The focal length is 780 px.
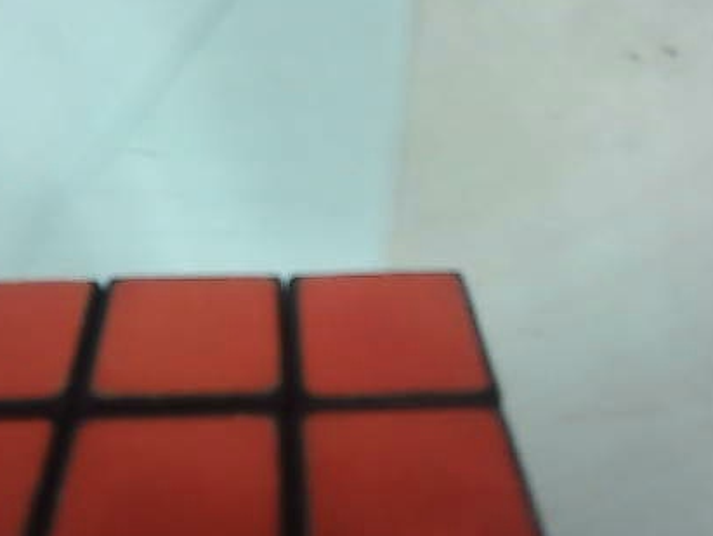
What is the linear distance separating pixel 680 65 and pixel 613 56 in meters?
0.016

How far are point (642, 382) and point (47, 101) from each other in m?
0.154

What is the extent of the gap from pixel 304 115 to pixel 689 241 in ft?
0.316

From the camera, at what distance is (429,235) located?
0.180 m

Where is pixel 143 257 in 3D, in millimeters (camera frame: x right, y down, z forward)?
(-47, -2, 170)

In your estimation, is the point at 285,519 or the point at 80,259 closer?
the point at 285,519

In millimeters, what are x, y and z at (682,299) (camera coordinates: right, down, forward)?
(78, 8, 197)

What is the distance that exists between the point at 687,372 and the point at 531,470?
0.150 ft

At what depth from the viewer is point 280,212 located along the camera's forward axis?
17.3 centimetres

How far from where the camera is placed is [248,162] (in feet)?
0.552

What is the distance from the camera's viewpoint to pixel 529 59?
6.85 inches

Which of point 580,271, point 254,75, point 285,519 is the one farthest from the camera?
point 580,271

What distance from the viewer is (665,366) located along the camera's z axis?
0.202 metres

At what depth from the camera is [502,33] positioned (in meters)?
0.171

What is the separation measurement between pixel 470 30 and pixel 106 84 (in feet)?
0.253

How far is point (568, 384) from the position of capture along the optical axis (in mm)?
198

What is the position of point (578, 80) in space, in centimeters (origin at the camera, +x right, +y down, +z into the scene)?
(4.8, -4.1, 17.7)

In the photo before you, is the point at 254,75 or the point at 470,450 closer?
the point at 470,450

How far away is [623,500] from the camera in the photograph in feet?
0.694

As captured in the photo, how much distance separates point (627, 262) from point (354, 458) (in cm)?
14.6

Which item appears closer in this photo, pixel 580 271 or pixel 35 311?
pixel 35 311

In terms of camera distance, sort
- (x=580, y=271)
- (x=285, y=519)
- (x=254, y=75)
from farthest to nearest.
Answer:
(x=580, y=271), (x=254, y=75), (x=285, y=519)

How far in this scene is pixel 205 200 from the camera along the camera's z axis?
169mm
